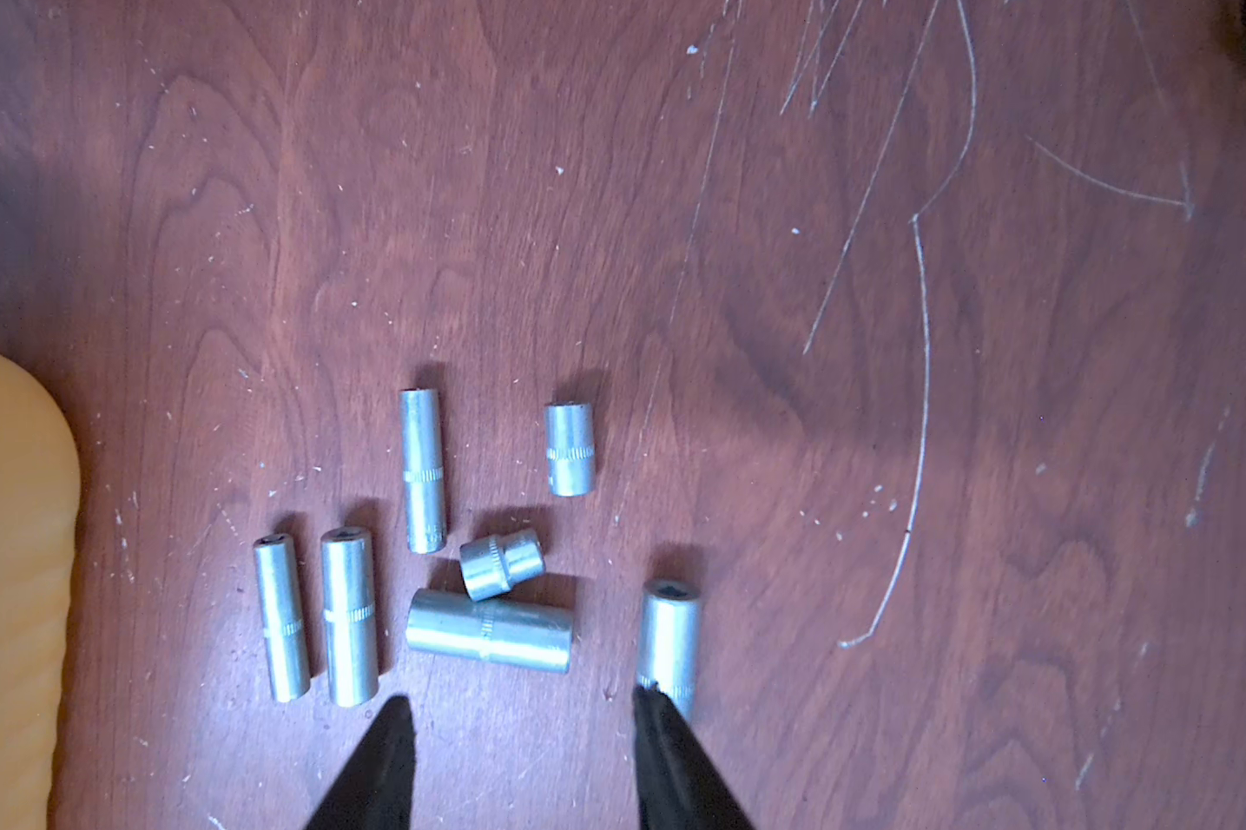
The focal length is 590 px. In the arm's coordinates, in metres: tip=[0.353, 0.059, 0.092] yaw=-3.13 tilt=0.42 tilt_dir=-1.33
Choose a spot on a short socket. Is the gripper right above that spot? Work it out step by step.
Short socket: at (504, 556)
Spot straight below the gripper: (567, 566)
Offset right in the picture ≈ -0.017 m
Offset up in the picture ≈ 0.005 m
Picture right, in the arm's axes = (cos(yaw), sin(yaw)) = (cos(-3.13), sin(-3.13)) = (-1.000, -0.012)
Picture up, in the arm's axes = (-sin(yaw), cos(yaw)) = (0.012, -1.000)
Move = offset right × picture right + offset up × picture up = -0.017 × (-1.000, -0.012) + 0.005 × (0.012, -1.000) = (0.017, -0.005) m
Goal = tip + move = (0.353, 0.059) + (0.017, -0.005) = (0.370, 0.054) m
Distance to move = √(0.017² + (-0.005)²) = 0.018 m
Lined up (within 0.02 m)? 0.018 < 0.02, so yes
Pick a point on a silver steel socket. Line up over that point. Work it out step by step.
Silver steel socket: at (499, 633)
Spot straight below the gripper: (567, 566)
Offset right in the picture ≈ -0.018 m
Offset up in the picture ≈ -0.015 m
Picture right, in the arm's axes = (cos(yaw), sin(yaw)) = (cos(-3.13), sin(-3.13)) = (-1.000, -0.012)
Picture up, in the arm's axes = (-sin(yaw), cos(yaw)) = (0.012, -1.000)
Move = offset right × picture right + offset up × picture up = -0.018 × (-1.000, -0.012) + (-0.015) × (0.012, -1.000) = (0.018, 0.015) m
Goal = tip + move = (0.353, 0.059) + (0.018, 0.015) = (0.371, 0.074) m
Distance to move = √(0.018² + 0.015²) = 0.023 m
Lined up to begin with (within 0.02 m)? 0.023 ≥ 0.02, so no
